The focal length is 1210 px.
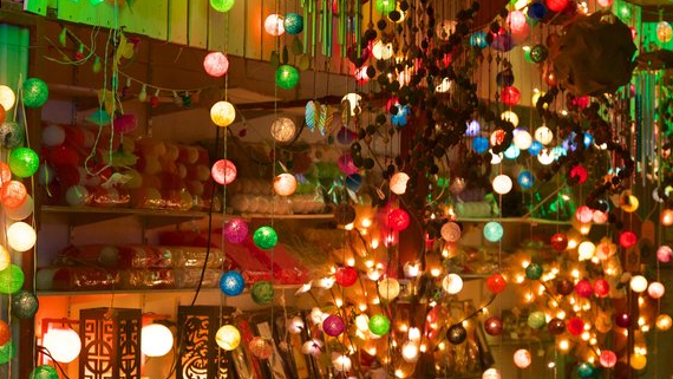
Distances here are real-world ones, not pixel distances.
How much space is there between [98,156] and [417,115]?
1253mm

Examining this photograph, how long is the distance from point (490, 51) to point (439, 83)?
1268 mm

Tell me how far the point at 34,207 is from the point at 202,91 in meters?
1.16

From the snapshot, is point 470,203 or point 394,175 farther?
point 470,203

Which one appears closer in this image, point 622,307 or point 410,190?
point 410,190

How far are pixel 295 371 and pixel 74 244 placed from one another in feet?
3.80

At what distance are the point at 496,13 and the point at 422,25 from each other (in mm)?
559

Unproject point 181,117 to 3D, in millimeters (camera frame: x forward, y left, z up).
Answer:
(5478, 702, 326)

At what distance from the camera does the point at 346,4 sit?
473 cm

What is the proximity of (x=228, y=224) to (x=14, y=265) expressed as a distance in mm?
666

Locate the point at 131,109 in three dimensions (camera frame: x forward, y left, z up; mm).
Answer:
(5161, 872, 342)

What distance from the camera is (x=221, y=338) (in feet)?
12.7

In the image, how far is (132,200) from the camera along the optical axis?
186 inches

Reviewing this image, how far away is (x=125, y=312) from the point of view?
4.55 metres

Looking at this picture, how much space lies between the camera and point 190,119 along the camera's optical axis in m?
5.52

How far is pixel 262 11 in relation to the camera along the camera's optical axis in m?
4.89

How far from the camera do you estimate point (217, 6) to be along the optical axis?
3904 mm

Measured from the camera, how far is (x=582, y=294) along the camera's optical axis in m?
5.91

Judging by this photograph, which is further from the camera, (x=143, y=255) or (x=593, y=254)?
(x=593, y=254)

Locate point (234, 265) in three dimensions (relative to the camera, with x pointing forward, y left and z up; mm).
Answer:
(5131, 432, -319)

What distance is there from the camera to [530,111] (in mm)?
6976
